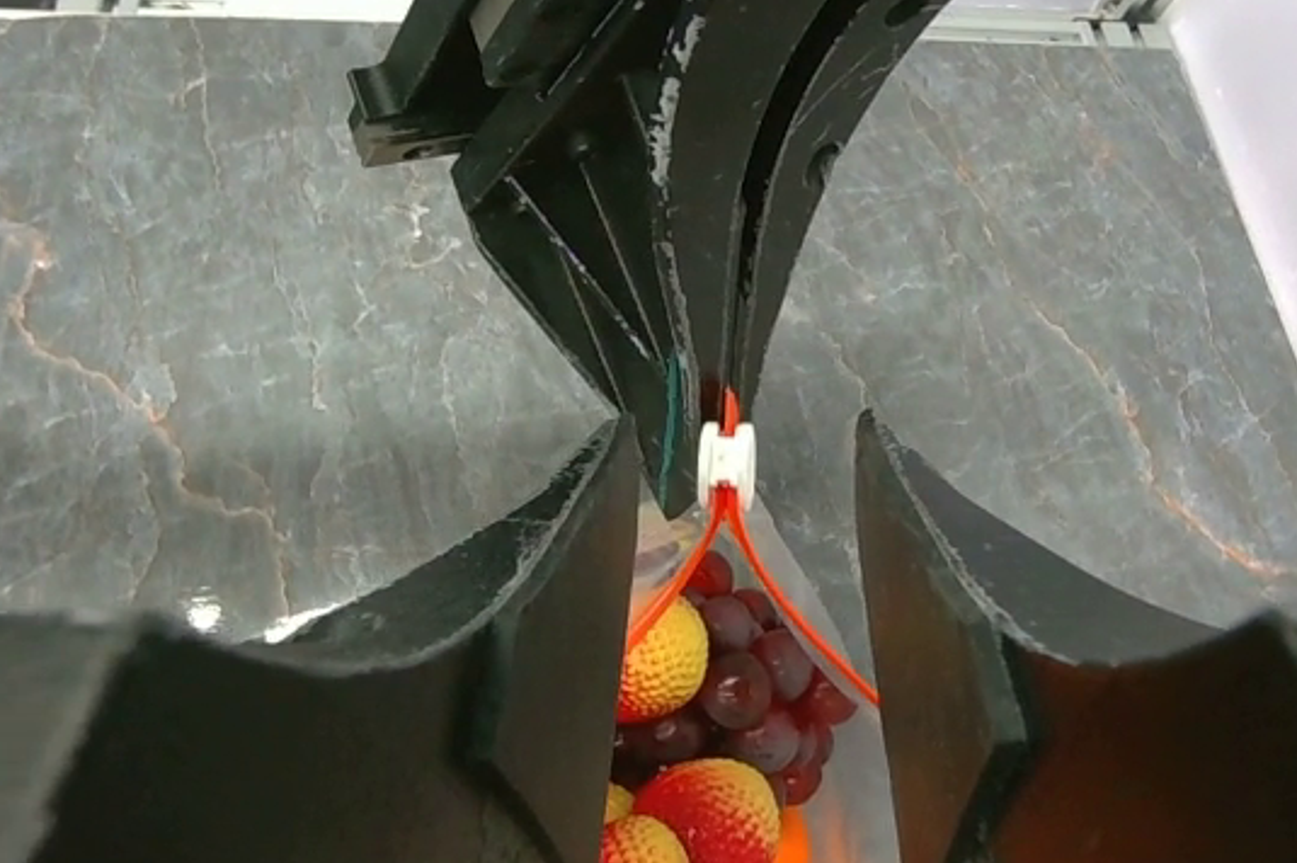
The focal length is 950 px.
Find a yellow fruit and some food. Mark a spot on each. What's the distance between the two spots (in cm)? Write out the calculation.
Yellow fruit: at (648, 692), depth ≈ 25.4 cm
Food: at (718, 806), depth ≈ 23.8 cm
Gap across the image ≈ 3.0 cm
Depth gap = 25.4 - 23.8 = 1.6 cm
Total distance = sqrt(gap across the image^2 + depth gap^2) = sqrt(3.0^2 + 1.6^2) = 3.4 cm
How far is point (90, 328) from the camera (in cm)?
41.8
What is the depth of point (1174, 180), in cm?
57.9
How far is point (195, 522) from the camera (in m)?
0.390
